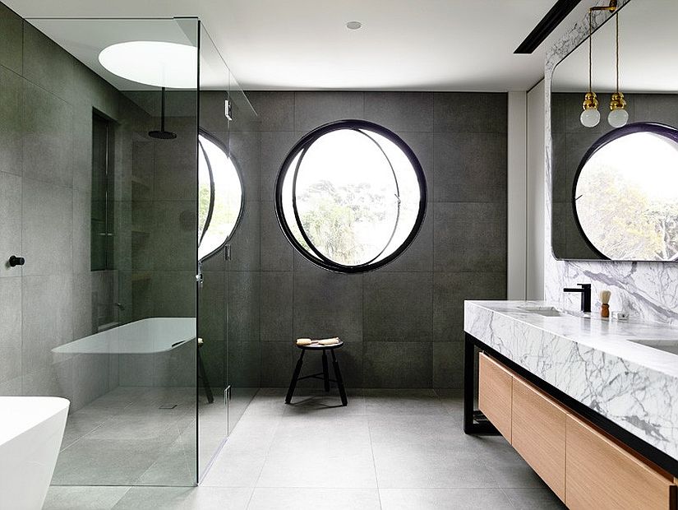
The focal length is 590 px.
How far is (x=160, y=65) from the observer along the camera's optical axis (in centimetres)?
276

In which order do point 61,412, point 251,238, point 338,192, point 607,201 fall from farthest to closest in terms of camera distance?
1. point 338,192
2. point 251,238
3. point 607,201
4. point 61,412

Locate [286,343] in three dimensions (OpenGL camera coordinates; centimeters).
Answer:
(-44, -74, -499)

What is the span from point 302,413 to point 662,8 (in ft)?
10.7

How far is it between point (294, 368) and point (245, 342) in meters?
0.82

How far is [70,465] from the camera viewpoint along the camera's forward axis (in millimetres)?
2840

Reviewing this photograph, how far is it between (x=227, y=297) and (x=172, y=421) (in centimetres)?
96

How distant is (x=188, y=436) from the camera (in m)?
2.89

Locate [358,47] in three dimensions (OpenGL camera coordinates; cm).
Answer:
(13, 136, -387)

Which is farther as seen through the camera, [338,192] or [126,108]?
[338,192]

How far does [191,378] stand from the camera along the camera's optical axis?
2.90 metres

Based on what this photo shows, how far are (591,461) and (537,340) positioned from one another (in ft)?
1.82

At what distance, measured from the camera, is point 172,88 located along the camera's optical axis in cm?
278

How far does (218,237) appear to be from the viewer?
11.0 ft

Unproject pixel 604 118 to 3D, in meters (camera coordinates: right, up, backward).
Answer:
(1.35, 0.69, -3.01)

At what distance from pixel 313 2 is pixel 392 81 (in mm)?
1563

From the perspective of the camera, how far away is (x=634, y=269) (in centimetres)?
282

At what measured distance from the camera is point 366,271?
4.97 m

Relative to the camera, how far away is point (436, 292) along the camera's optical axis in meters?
4.98

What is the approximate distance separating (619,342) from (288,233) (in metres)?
3.32

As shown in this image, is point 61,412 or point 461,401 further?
point 461,401

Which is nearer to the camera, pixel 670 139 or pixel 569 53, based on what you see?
pixel 670 139

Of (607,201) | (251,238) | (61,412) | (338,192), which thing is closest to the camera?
(61,412)
